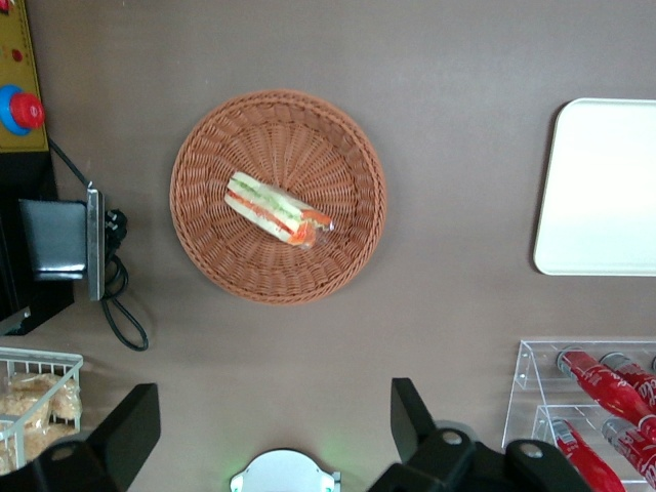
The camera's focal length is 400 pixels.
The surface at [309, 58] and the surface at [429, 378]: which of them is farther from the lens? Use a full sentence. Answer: Measured from the camera, the farther of the surface at [309, 58] and the surface at [429, 378] is the surface at [429, 378].
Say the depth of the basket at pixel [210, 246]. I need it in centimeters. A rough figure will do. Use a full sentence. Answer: The basket at pixel [210, 246] has a depth from the camera of 58 cm.
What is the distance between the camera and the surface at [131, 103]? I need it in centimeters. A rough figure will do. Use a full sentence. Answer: From the lens, the surface at [131, 103] is about 55 cm away.
